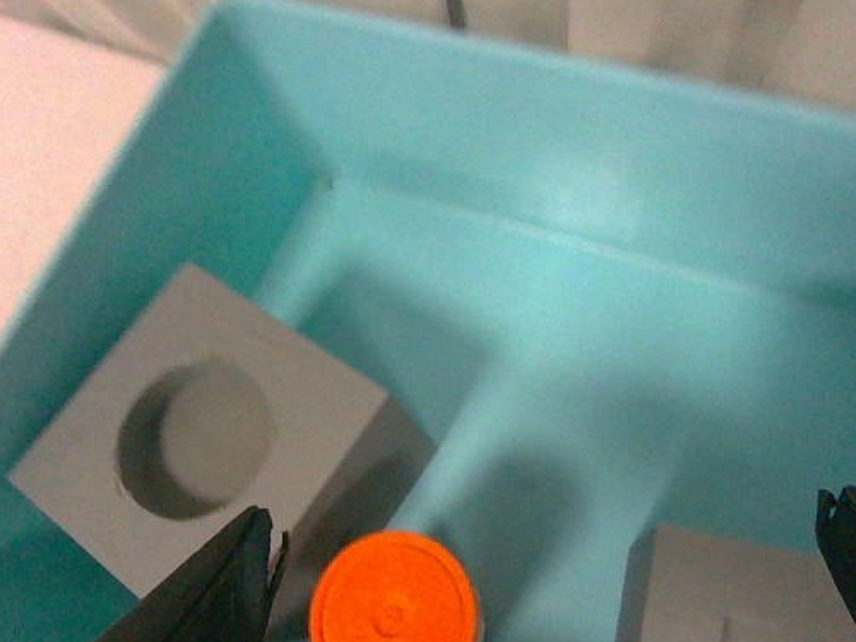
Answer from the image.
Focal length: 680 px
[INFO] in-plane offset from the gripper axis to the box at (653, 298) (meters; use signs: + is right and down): [0.073, 0.056]
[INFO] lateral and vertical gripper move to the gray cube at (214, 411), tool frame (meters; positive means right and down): [-0.091, 0.058]
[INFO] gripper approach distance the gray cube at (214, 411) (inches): 4.3
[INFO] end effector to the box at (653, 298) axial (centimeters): 19.4
